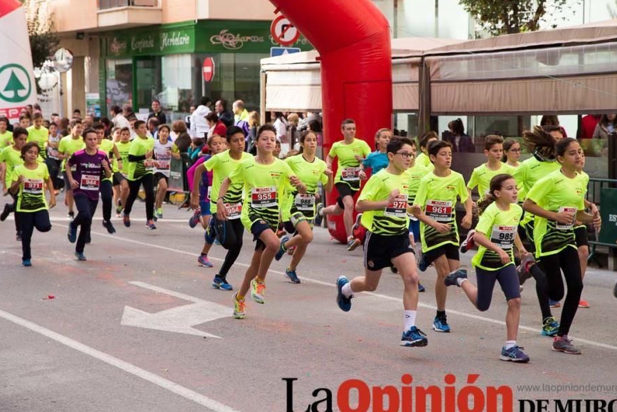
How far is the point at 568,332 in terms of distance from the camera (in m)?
8.31

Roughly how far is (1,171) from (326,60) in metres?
5.18

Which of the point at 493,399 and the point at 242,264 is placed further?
the point at 242,264

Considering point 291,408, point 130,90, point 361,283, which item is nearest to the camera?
point 291,408

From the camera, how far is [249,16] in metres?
32.1

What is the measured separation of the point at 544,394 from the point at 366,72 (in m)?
9.05

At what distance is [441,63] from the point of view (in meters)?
15.6

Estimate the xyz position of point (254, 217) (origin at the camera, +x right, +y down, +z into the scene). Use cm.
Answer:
(-52, 11, 983)

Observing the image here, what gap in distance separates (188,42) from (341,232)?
705 inches

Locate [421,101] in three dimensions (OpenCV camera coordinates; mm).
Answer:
(1750, -1627, 15927)

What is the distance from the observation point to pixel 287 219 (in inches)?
478

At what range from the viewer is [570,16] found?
2128 centimetres

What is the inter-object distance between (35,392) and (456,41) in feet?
37.8

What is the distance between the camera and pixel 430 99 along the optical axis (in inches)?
625

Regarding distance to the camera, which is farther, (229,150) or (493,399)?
(229,150)

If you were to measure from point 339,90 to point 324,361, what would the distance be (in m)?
8.14

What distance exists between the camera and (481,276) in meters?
8.18

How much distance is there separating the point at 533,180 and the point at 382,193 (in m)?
2.31

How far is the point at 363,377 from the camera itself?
743 cm

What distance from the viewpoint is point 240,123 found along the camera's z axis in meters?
22.2

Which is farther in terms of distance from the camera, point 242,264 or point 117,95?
point 117,95

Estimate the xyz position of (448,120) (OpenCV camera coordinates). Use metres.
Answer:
(2.90, -1.76, 21.19)

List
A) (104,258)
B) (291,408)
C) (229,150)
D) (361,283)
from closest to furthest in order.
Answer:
(291,408) < (361,283) < (229,150) < (104,258)
